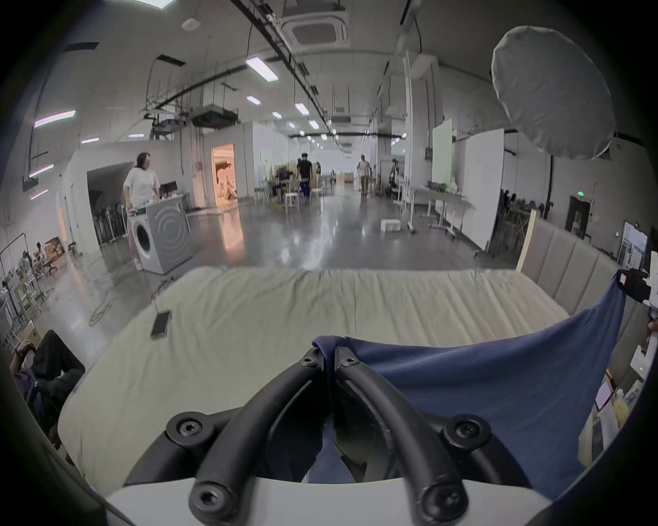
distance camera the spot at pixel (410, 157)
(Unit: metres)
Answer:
4.749 metres
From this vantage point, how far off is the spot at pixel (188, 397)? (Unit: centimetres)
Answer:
32.4 centimetres
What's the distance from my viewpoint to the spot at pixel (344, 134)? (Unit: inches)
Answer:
235.4 inches
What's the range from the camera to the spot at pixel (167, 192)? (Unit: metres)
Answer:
4.731 metres
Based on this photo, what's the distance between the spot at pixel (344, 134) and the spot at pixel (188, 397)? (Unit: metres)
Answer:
7.571 metres
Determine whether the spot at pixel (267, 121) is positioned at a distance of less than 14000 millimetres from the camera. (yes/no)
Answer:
Yes
